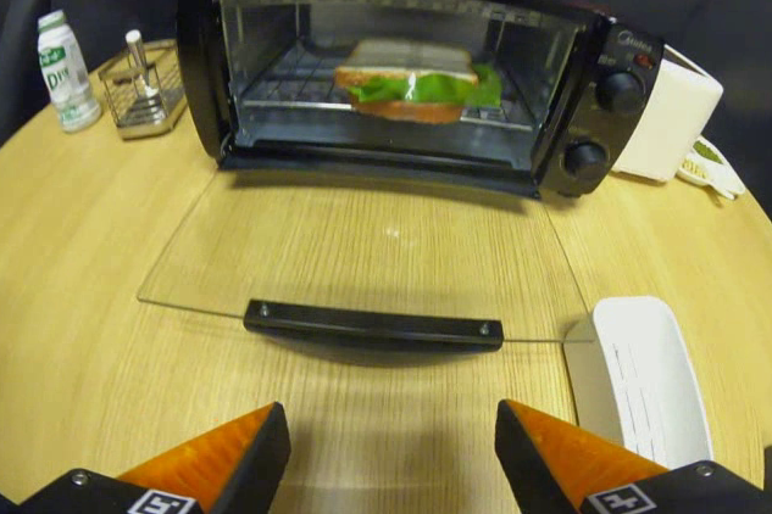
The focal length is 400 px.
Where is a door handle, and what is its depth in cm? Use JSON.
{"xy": [375, 327], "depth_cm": 19.4}
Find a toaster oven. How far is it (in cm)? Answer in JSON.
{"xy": [411, 84], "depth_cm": 25.8}
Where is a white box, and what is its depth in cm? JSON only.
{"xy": [672, 116], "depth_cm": 30.3}
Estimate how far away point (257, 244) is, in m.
0.278
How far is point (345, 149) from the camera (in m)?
0.302
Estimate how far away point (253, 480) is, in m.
0.095
